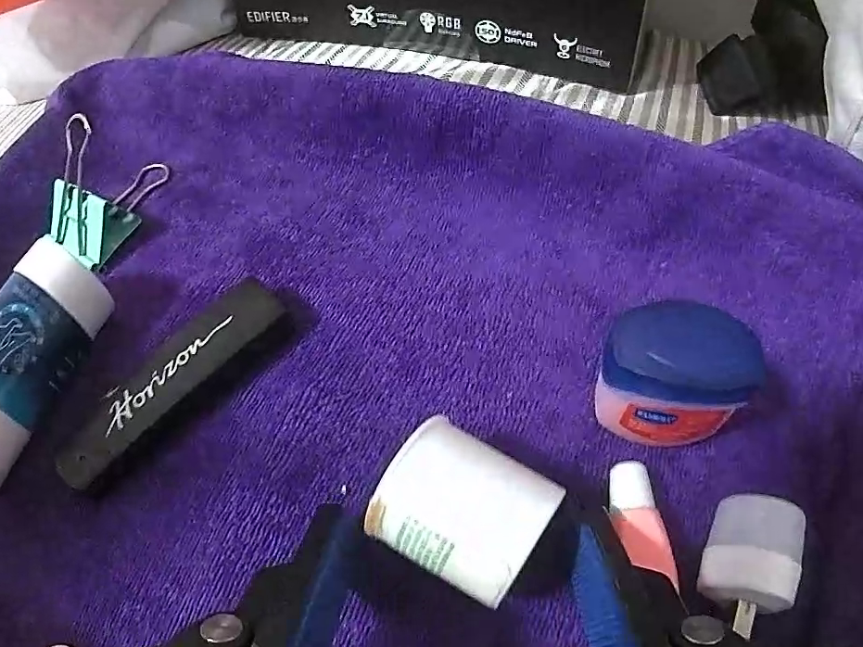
When handing tools across in bottom-to-top image order, which of the white pill bottle @ (464, 510) or the blue-lidded jar passes over first? Format: JSON
Answer:
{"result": "the white pill bottle"}
If the white pill bottle @ (464, 510) and the blue-lidded jar were packed in a box in reverse order from how the photo shows them, which side would the blue-lidded jar be on, left or right? Format: JSON
Answer:
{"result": "left"}
Suppose the blue-lidded jar is dragged straight away from the white pill bottle @ (464, 510). Which way does it move in the camera's view, left or right? Format: JSON
Answer:
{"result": "right"}
